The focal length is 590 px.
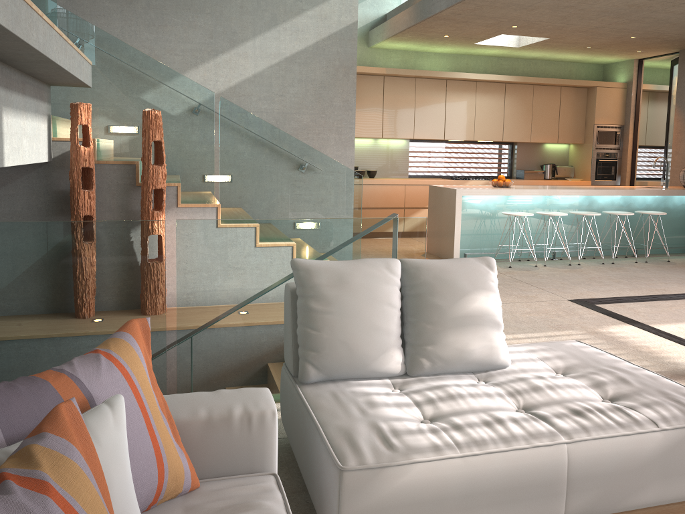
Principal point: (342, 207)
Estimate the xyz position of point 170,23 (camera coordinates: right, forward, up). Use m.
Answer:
(-1.76, 6.02, 1.87)

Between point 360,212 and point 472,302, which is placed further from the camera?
point 360,212

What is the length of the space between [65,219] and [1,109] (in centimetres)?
156

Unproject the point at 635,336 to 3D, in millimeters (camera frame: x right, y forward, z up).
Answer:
(2187, 4418, -963)

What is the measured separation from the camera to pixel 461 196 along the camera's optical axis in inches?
280

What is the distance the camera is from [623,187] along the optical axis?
8.40 meters

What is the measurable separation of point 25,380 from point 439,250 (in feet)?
21.4

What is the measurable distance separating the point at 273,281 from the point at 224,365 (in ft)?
1.62

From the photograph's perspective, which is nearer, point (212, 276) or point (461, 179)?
point (212, 276)

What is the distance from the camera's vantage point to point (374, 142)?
953 centimetres

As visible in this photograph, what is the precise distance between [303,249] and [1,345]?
1.48 meters

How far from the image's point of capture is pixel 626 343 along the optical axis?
424 cm

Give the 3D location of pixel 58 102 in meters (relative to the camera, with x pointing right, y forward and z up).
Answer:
(-2.22, 4.62, 0.82)

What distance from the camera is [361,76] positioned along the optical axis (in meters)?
8.96

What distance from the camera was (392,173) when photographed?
967 centimetres

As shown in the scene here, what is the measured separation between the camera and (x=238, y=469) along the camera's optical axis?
1.71 meters

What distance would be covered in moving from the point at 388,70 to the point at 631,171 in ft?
15.1

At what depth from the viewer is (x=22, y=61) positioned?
3179mm

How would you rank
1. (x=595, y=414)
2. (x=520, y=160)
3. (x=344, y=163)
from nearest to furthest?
(x=595, y=414)
(x=344, y=163)
(x=520, y=160)

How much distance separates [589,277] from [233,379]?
15.7 feet

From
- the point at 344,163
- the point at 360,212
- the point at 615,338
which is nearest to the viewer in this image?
the point at 615,338

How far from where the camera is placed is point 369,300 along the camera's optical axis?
2.44 metres
